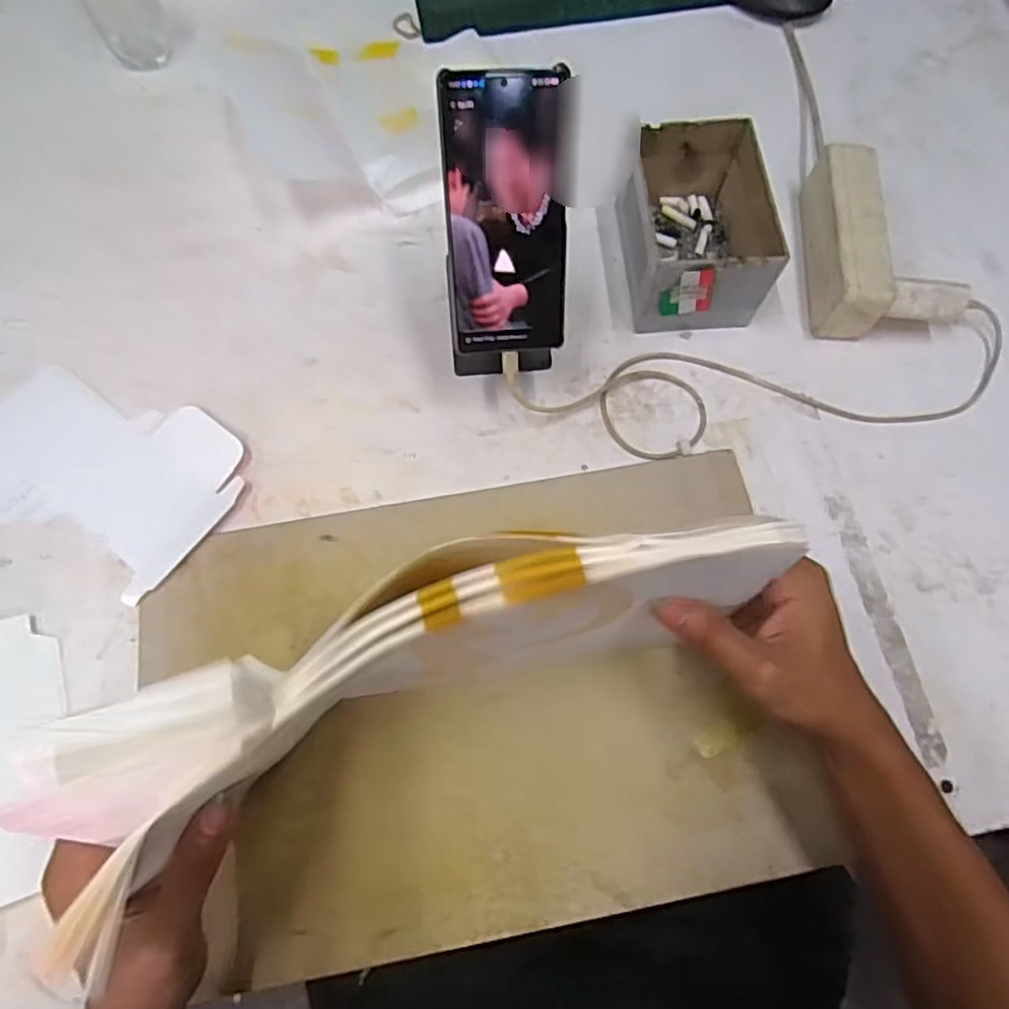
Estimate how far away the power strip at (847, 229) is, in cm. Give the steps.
Edges: (835, 142), (854, 339)
Real size across the line of sight ~ 16.6 cm
Size in the image = sqrt((854 - 835)**2 + (339 - 142)**2) = 198 px
Focal length ~ 640 px
Distance = focal length * real size / size in the image = 640 * 16.6 / 198 = 53.7 cm
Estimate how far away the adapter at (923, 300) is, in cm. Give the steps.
Edges: (894, 298), (969, 305)
Real size across the line of sight ~ 5.9 cm
Size in the image = sqrt((969 - 894)**2 + (305 - 298)**2) = 75 px
Distance = focal length * real size / size in the image = 640 * 5.9 / 75 = 50.3 cm
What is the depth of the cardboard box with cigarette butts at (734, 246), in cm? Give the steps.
Edges: (703, 119), (703, 329)
Real size across the line of sight ~ 17.4 cm
Size in the image = 329 - 119 = 210 px
Distance = focal length * real size / size in the image = 640 * 17.4 / 210 = 53.0 cm
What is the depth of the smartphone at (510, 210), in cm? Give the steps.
Edges: (503, 70), (515, 351)
Real size across the line of sight ~ 18.1 cm
Size in the image = sqrt((515 - 503)**2 + (351 - 70)**2) = 281 px
Distance = focal length * real size / size in the image = 640 * 18.1 / 281 = 41.2 cm
